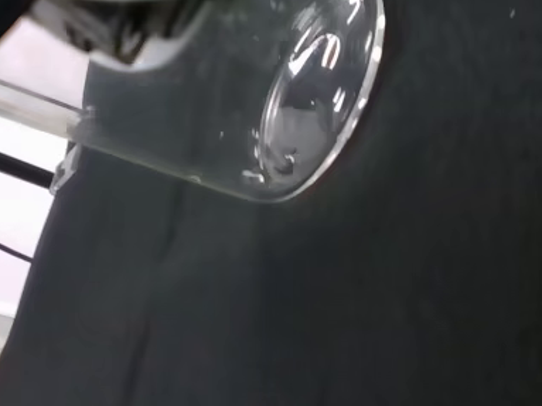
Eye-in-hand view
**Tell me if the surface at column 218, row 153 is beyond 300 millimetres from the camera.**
no

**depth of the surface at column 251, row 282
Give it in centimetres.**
20.8

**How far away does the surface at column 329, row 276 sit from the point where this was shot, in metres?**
0.174

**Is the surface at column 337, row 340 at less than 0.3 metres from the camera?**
yes

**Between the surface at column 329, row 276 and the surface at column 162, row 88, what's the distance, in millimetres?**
62

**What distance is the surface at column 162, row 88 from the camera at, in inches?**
7.9

